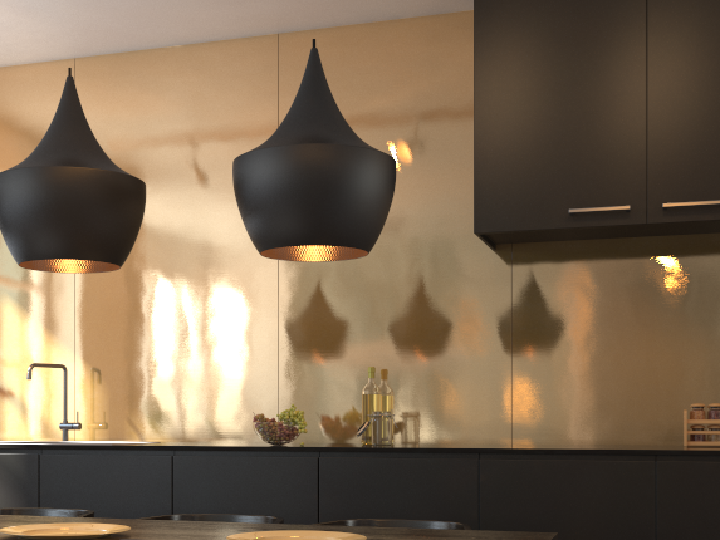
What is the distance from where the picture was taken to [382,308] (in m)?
5.03

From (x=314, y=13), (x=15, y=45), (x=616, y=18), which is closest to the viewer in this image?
(x=616, y=18)

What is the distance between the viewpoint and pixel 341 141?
2.70m

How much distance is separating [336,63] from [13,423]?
2.37 meters

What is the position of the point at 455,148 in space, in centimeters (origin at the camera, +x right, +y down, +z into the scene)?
(42, -52, 503)

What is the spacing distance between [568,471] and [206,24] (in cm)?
262

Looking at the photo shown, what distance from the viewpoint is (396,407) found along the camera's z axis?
495 cm

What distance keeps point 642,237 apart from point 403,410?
1.24 metres

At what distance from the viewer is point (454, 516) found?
4.12 metres

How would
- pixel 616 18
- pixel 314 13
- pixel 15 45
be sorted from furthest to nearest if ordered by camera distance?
pixel 15 45, pixel 314 13, pixel 616 18

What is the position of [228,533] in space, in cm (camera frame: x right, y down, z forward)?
(-36, 73, 301)

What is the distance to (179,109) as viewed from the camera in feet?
17.8

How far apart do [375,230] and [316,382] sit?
7.85 feet

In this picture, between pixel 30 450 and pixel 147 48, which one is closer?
pixel 30 450

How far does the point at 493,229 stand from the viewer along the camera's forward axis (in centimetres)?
446

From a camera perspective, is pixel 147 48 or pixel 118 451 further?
pixel 147 48

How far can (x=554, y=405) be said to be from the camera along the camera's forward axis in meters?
4.77

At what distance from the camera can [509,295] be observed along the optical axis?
489 centimetres

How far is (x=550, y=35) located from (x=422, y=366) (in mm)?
1463

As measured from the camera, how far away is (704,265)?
469 cm

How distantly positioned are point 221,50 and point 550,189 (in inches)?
72.9

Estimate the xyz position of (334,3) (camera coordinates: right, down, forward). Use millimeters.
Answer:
(-114, -1136, 4980)

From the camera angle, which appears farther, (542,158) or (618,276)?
(618,276)
